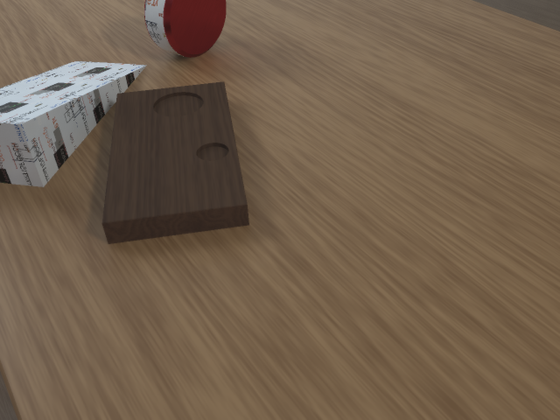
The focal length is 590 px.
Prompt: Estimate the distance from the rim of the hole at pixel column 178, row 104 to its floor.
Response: 0.3 centimetres

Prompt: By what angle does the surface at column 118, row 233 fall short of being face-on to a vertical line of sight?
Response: 90°

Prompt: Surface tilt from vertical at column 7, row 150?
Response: 0°

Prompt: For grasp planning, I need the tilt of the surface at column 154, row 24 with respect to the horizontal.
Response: 90°

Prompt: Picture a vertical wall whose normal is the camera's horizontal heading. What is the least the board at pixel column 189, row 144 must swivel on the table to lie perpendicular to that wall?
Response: 7°

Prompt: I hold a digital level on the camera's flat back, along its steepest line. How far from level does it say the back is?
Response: 51°

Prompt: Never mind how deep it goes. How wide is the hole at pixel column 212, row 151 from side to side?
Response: 2.4 centimetres

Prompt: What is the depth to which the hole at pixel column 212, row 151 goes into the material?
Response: 0.3 centimetres

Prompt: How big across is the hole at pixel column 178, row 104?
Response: 4.1 centimetres

